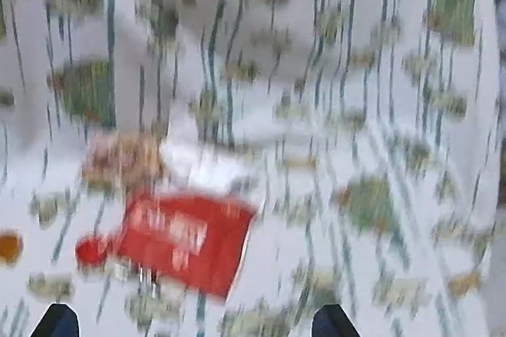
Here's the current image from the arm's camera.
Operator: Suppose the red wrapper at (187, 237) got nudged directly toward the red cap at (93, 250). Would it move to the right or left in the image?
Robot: Left
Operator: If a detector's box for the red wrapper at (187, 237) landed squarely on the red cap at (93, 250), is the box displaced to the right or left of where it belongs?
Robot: Left
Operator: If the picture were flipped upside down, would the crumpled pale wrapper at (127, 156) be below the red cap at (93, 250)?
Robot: Yes
